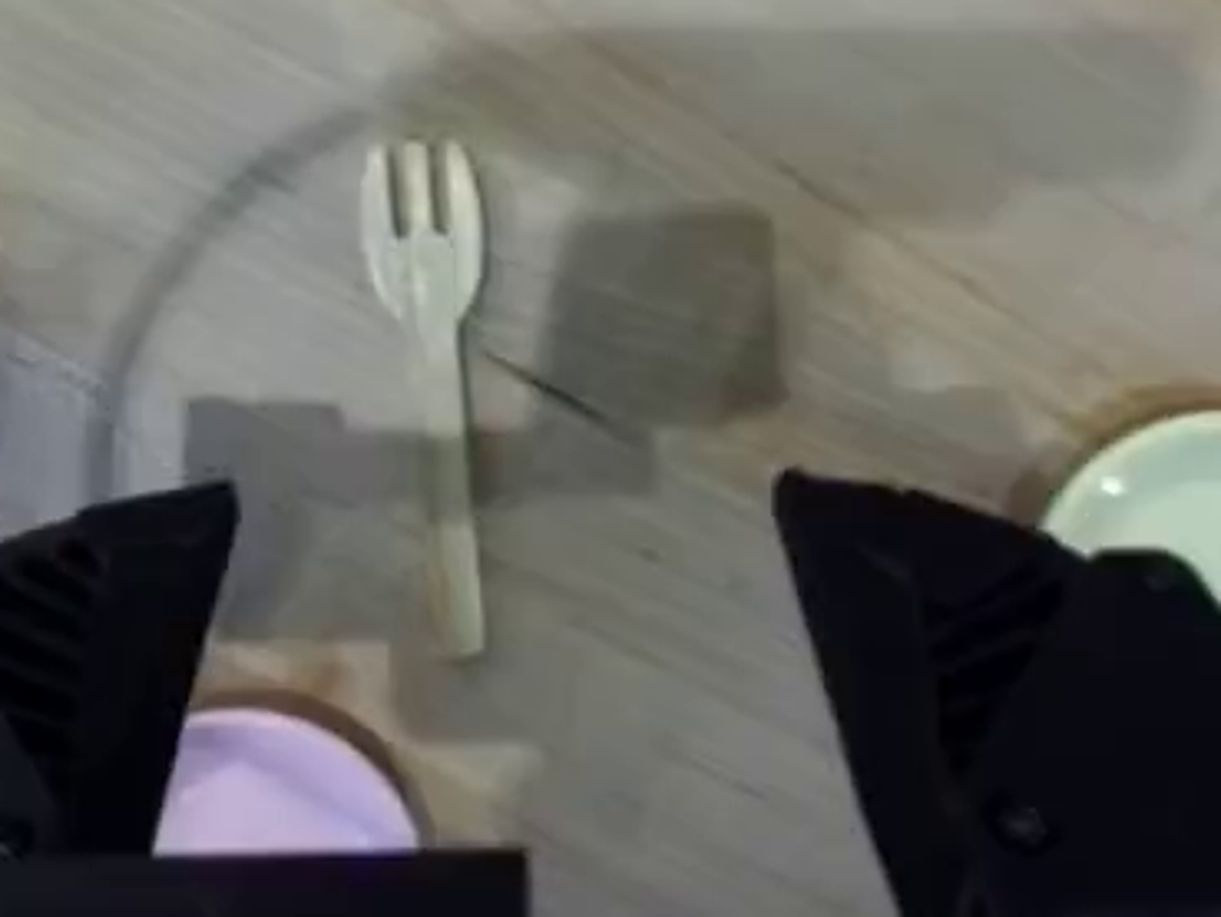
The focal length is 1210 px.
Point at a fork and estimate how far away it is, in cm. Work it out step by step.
Location: (425, 226)
Endpoints: (414, 140), (461, 657)
Apparent size = sqrt((461 - 414)^2 + (657 - 140)^2) = 519 px
True size ≈ 11.4 cm
Distance = focal length * true size / apparent size = 1210 * 11.4 / 519 = 26.6 cm
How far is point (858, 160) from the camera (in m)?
0.254
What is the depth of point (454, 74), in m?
0.254
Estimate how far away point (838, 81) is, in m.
0.252
